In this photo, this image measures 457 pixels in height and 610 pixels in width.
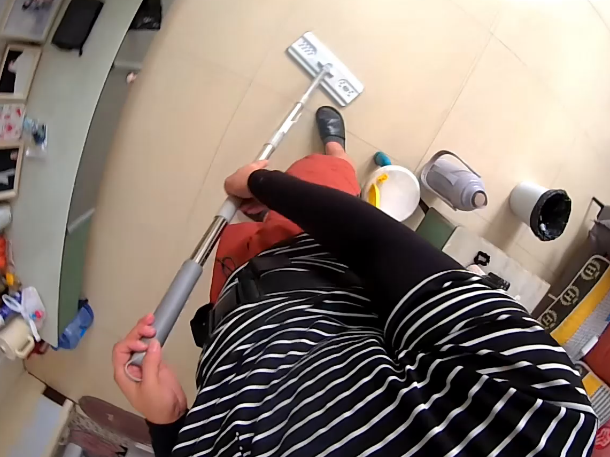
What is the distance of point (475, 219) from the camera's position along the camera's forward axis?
139.4 centimetres

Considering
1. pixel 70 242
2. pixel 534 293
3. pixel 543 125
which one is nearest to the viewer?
pixel 70 242

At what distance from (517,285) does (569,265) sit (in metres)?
0.65

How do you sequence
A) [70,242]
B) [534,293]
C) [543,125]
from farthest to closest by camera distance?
[543,125]
[534,293]
[70,242]

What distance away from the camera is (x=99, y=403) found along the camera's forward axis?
1760 mm

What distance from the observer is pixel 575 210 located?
140.7 cm

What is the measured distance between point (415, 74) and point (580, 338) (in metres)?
1.62

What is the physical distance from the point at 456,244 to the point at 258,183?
0.76 metres

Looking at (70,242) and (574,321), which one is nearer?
(70,242)

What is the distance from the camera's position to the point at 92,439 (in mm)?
1908

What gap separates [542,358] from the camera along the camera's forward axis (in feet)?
0.49

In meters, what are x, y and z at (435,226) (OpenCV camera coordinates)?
(0.469, -0.007, 1.123)

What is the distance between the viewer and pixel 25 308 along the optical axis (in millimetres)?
965

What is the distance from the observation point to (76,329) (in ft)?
4.36

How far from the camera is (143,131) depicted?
122.9 cm

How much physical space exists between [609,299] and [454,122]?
4.177 ft

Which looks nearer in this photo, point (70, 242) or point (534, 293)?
point (70, 242)

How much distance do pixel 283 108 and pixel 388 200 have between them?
1.728ft

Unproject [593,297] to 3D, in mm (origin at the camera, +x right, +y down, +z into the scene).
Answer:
(1478, 352, 1167)

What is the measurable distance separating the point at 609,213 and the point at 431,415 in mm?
1933

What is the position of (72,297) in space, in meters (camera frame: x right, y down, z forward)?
(-1.067, 0.314, 1.204)

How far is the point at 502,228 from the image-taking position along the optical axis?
1452 millimetres
